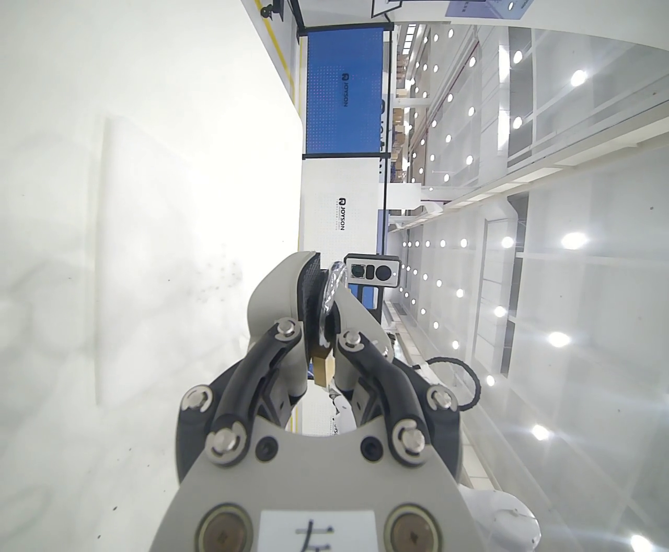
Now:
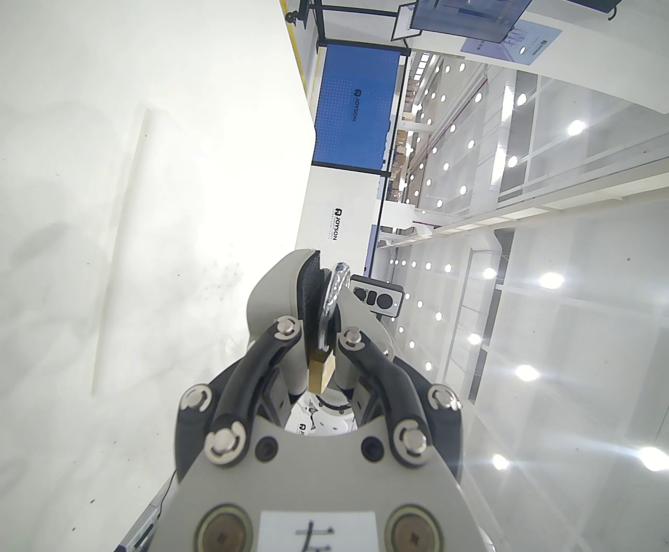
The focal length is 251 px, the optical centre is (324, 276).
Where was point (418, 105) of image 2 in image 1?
[411, 80]
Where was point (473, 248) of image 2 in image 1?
[488, 218]
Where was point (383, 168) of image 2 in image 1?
[383, 150]
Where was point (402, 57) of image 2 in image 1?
[386, 33]
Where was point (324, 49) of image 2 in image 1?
[305, 38]
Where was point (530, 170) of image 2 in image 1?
[536, 129]
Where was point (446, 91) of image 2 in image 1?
[437, 60]
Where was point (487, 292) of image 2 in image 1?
[508, 262]
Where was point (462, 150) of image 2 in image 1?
[463, 119]
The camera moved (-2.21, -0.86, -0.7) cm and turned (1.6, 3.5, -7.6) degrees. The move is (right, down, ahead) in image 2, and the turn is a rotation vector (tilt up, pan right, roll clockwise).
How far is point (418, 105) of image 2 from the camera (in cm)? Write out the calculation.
Match in image 1: (411, 80)
Lens distortion: too large to triangulate
Depth by eye ≈ 535.8 cm
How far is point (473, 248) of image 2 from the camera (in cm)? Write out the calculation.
Match in image 1: (488, 218)
Lens distortion: small
Without the rotation = (488, 218) rotated by (-1.6, -3.5, 7.6) degrees = (472, 248)
Disparity in x = 472 − 473 = -1 px, too small to triangulate
Depth by eye ≈ 478.5 cm
